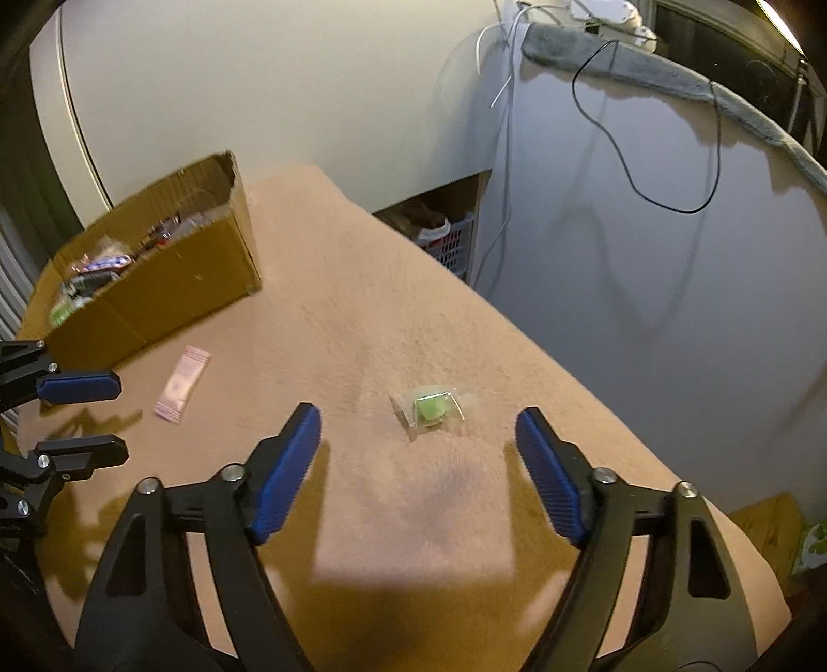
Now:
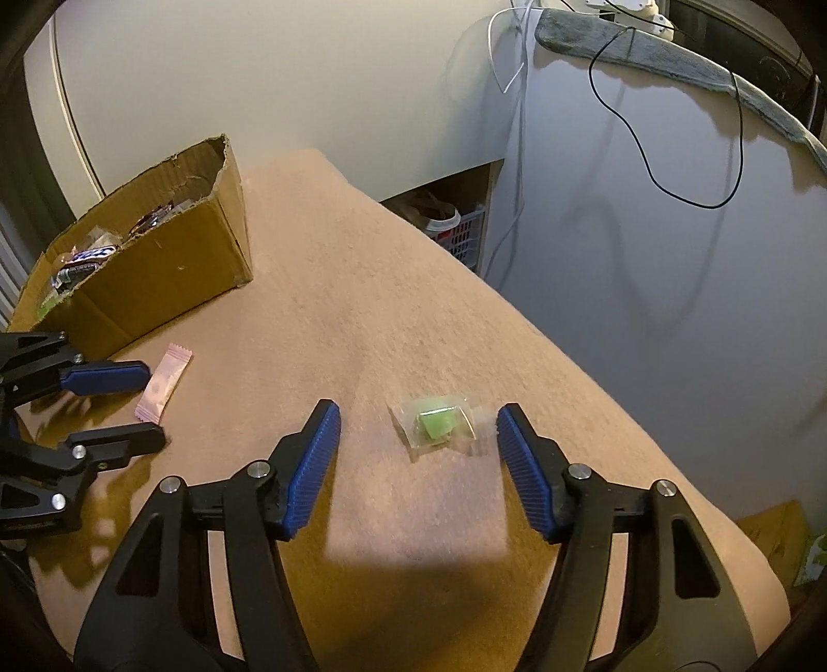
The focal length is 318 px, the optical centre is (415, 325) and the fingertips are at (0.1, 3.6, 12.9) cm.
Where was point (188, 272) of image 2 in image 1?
[204, 281]
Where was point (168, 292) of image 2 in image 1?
[184, 299]
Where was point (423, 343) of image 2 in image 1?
[418, 342]
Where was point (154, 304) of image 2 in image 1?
[171, 310]
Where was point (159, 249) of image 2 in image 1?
[179, 260]
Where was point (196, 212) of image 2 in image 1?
[215, 228]
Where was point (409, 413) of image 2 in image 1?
[407, 400]
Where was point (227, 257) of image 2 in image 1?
[240, 268]
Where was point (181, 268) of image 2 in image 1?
[199, 277]
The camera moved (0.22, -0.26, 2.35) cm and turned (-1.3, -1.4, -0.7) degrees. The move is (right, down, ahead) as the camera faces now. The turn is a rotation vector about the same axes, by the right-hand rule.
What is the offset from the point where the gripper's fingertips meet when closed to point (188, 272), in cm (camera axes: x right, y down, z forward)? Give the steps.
Match in image 1: (204, 281)
Lens distortion: too large to triangulate
Depth by eye ≈ 14.8 cm
Right of the camera ≈ -13.2 cm
Down from the camera ≈ -3.1 cm
Offset = (right, down, depth) − fingertips = (-13.2, -3.1, 14.8) − (0.1, 3.6, 12.9) = (-13.3, -6.7, 1.9) cm
Between the fingers? no
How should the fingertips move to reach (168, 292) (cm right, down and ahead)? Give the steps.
Match in image 1: (184, 299)
Lens distortion: too large to triangulate
Depth by eye ≈ 14.8 cm
Right of the camera ≈ -14.9 cm
Down from the camera ≈ -2.0 cm
Offset = (right, down, depth) − fingertips = (-14.9, -2.0, 14.8) − (0.1, 3.6, 12.9) = (-15.0, -5.6, 1.9) cm
Between the fingers? no
